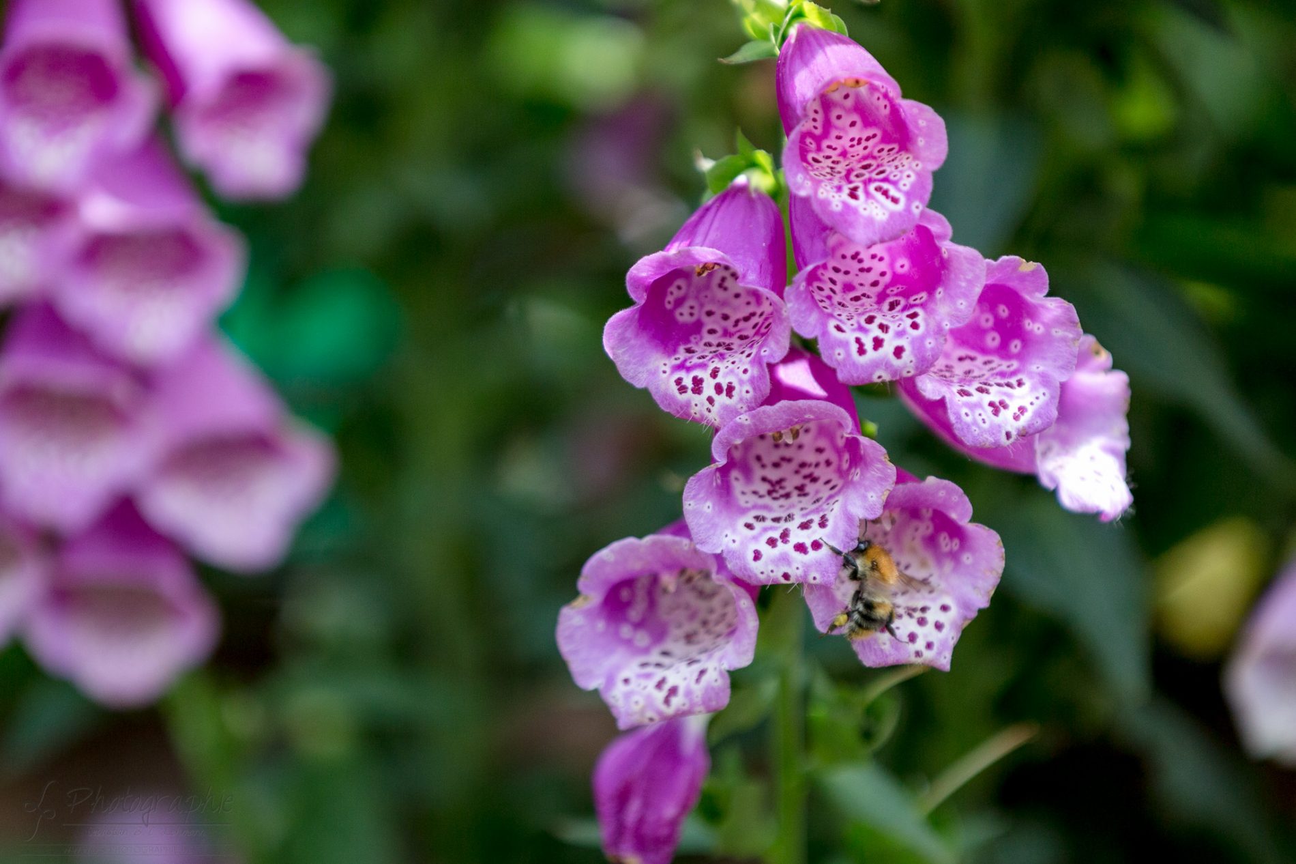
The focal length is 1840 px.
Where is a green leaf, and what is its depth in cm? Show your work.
Location: (1077, 579)
Endpoints: (997, 478), (1150, 685)
Span in the image = √((1150 - 997)² + (685 - 478)²) = 257 px
Actual span ≈ 6.0 cm
Depth = focal length × actual span / span in the image = 1840 × 6.0 / 257 = 43.0 cm
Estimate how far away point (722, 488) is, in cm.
30.7
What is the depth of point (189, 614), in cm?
49.9
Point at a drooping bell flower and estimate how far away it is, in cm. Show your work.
Location: (709, 310)
Endpoints: (670, 411), (753, 188)
Span in the image = √((753 - 670)² + (411 - 188)²) = 238 px
Actual span ≈ 4.0 cm
Depth = focal length × actual span / span in the image = 1840 × 4.0 / 238 = 30.9 cm
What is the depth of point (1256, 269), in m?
0.464
